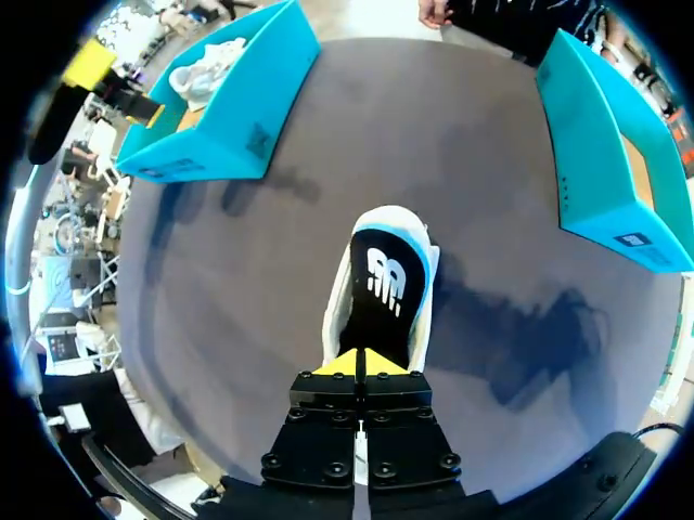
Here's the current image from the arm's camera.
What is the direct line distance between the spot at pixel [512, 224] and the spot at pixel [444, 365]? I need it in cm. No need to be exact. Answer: roughly 19cm
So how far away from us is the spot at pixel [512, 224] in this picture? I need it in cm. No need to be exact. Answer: roughly 23cm
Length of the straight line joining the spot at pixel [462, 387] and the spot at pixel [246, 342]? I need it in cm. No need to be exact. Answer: roughly 29cm
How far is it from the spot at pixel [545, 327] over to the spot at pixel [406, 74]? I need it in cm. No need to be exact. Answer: roughly 41cm
